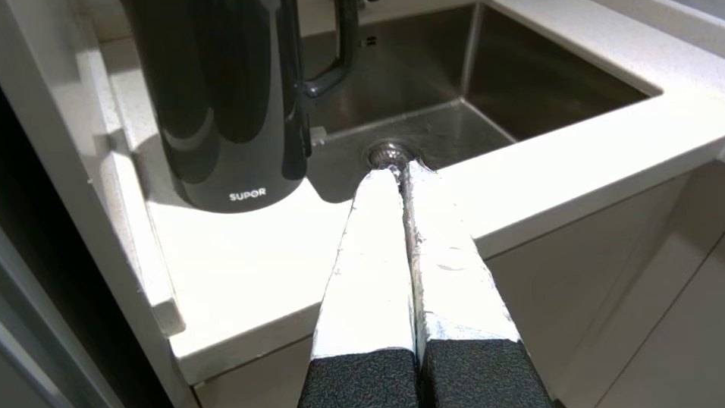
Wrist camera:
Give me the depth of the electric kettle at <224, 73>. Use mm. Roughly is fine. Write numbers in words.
Three hundred seventy millimetres.
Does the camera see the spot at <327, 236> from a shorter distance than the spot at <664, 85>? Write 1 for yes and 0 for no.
1
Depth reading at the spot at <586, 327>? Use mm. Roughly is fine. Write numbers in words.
Eight hundred sixty-one millimetres.
